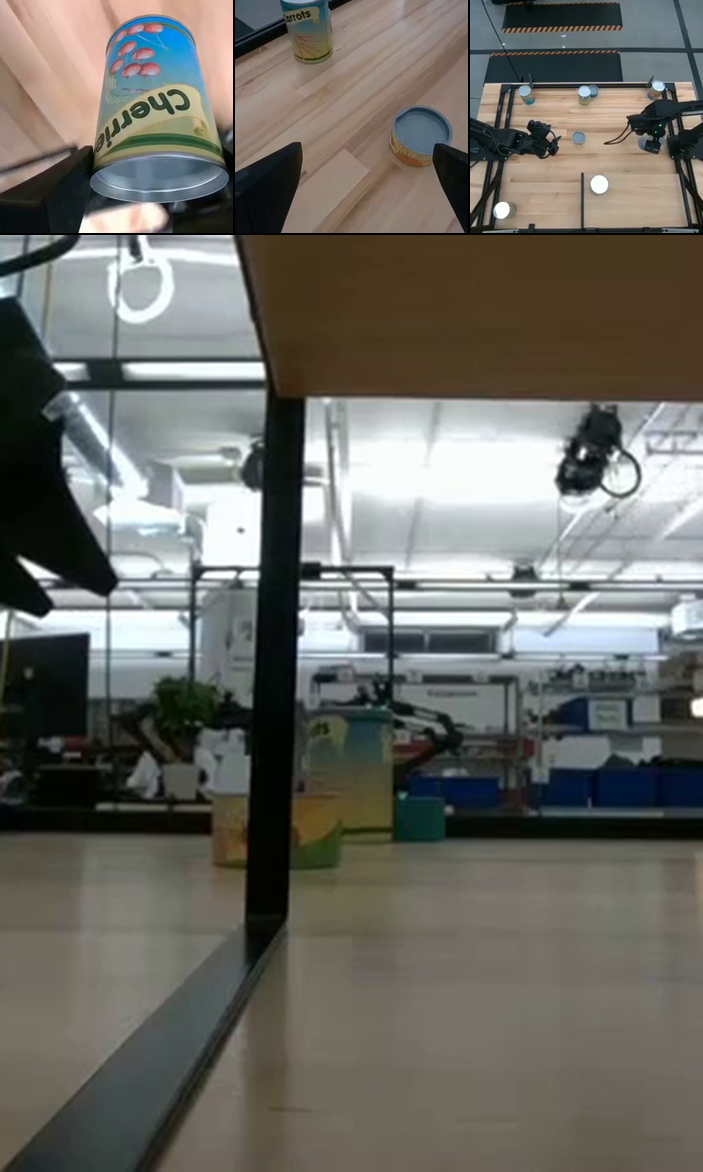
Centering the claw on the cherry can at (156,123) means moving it 0.3 cm left and 2.2 cm up.
